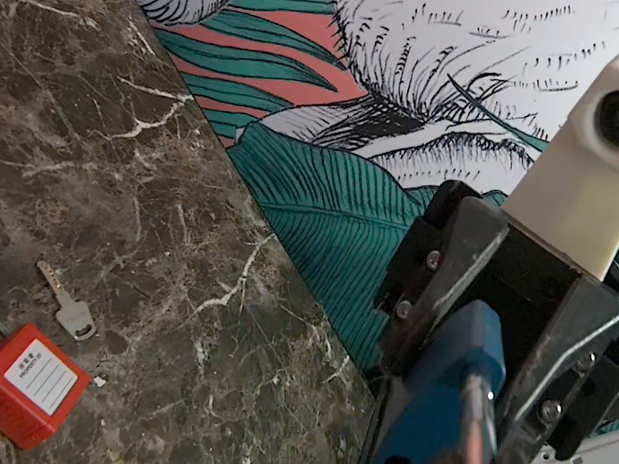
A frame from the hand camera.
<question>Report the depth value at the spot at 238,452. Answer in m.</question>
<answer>0.473 meters.</answer>
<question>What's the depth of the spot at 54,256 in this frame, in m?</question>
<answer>0.418 meters.</answer>
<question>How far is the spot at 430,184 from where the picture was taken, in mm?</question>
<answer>714 millimeters.</answer>
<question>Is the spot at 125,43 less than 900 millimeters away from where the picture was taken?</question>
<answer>Yes.</answer>
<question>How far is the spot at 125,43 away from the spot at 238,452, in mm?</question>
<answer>390 millimeters.</answer>
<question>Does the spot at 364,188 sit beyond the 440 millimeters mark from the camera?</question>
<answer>Yes.</answer>
